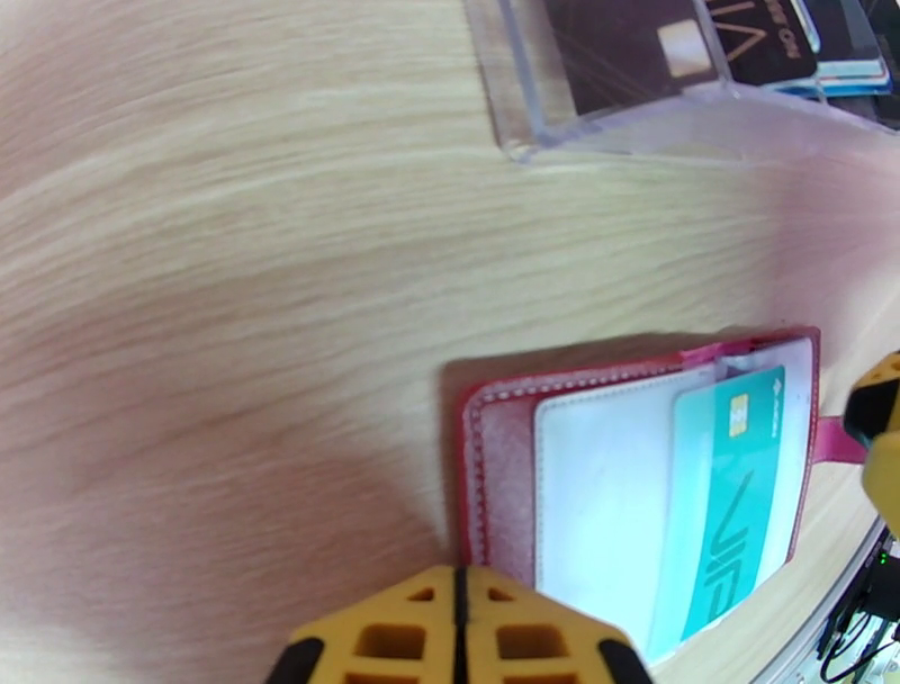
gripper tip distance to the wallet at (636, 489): 4.5 cm.
